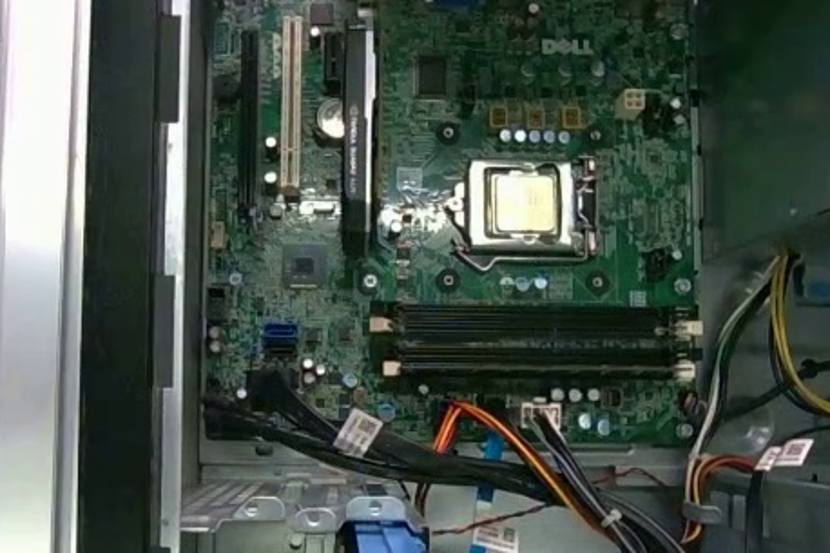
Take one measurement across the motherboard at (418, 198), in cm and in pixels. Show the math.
Actual size ≈ 24.6 cm
Edge pixels: (210, 192), (692, 206)
Size in pixels = √((692 − 210)² + (206 − 192)²) = 482 px
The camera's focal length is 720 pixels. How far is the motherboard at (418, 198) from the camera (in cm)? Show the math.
Depth = focal length × actual size ÷ size in pixels = 720 × 24.6 ÷ 482 = 36.7 cm
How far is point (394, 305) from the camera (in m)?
0.346
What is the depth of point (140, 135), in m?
0.201
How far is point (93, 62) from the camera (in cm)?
20.1
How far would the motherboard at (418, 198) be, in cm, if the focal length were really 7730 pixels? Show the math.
Depth = focal length × actual size ÷ size in pixels = 7730 × 24.6 ÷ 482 = 394.5 cm
